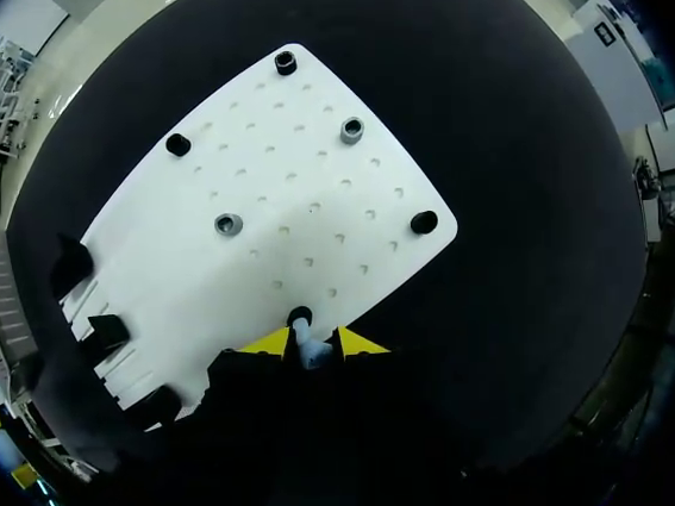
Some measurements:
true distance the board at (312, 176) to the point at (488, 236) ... 11.0 centimeters.
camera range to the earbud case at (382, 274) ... Can't see any earbud case.
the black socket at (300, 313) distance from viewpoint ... 12.5 centimeters.
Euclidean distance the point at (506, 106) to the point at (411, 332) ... 17.5 centimeters.
